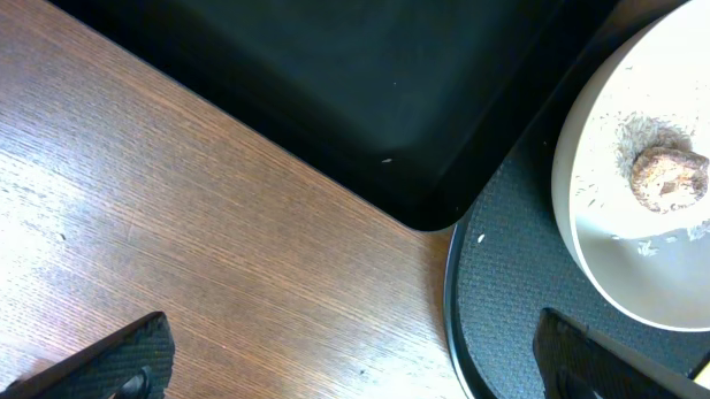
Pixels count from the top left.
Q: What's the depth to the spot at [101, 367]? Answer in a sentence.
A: The depth of the spot at [101, 367] is 2.8 in.
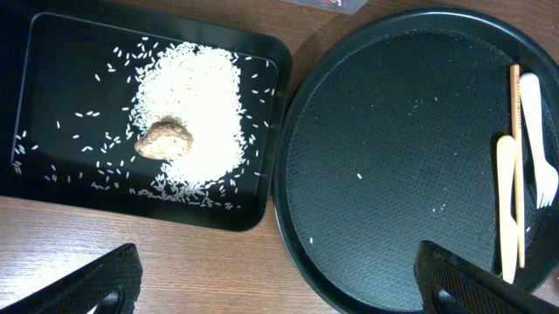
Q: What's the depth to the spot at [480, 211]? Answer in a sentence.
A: The depth of the spot at [480, 211] is 13.3 in.
